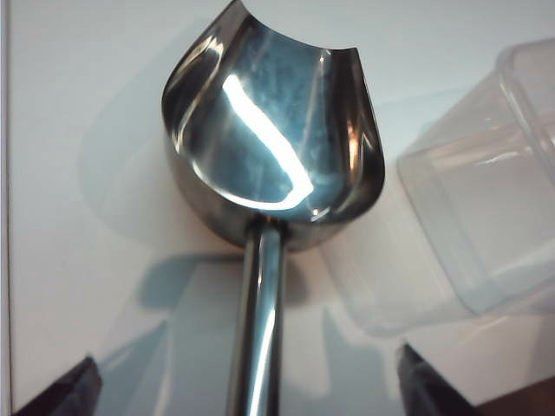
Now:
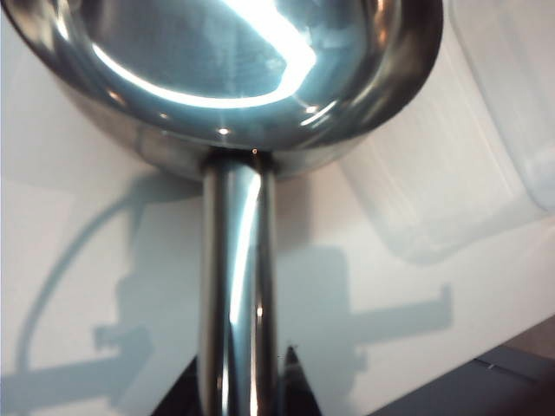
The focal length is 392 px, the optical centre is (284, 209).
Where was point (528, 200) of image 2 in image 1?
[457, 303]
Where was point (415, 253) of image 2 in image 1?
[374, 327]
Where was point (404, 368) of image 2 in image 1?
out of view
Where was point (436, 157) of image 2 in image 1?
[389, 262]
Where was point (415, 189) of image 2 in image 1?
[374, 281]
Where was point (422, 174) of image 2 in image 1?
[379, 272]
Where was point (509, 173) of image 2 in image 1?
[442, 281]
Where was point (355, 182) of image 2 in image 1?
[332, 269]
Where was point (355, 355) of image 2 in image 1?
[325, 400]
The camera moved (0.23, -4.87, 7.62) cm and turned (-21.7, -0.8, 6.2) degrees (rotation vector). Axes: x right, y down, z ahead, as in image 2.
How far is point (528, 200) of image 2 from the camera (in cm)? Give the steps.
Same point in image 1: (457, 303)
Lens distortion: small
Without the rotation = (457, 303) rotated by (21.7, 0.8, -6.2) degrees = (463, 133)
Parallax in y = 133 - 200 = -67 px
Pixels from centre = 133 - 209 = -76 px
Depth = (focal length * move down - pixels from centre * move ahead) / parallax = (392 * (-4.87) - (-76) * 7.62) / (-67) = (-1909.04 - (-579.12)) / (-67) = -1329.92 / (-67) = 19.8 cm
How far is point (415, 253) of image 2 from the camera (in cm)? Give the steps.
Same point in image 1: (374, 327)
Lens distortion: small
Without the rotation = (374, 327) rotated by (21.7, 0.8, -6.2) degrees = (381, 165)
Parallax in y = 165 - 253 = -88 px
Pixels from centre = 165 - 209 = -44 px
Depth = (focal length * move down - pixels from centre * move ahead) / parallax = (392 * (-4.87) - (-44) * 7.62) / (-88) = (-1909.04 - (-335.28)) / (-88) = -1573.76 / (-88) = 17.9 cm
